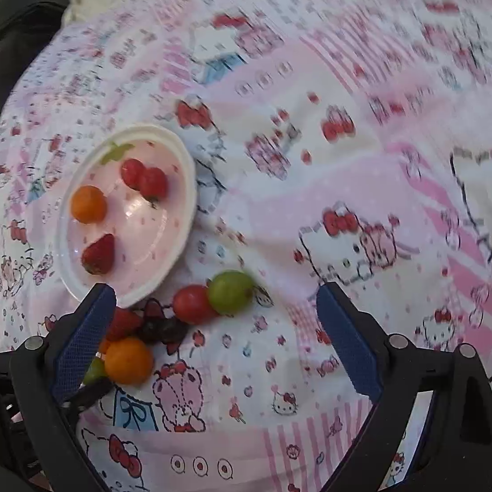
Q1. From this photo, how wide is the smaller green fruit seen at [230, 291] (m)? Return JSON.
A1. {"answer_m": 0.032}

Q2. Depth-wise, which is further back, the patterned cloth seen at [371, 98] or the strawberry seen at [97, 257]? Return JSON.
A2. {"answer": "strawberry"}

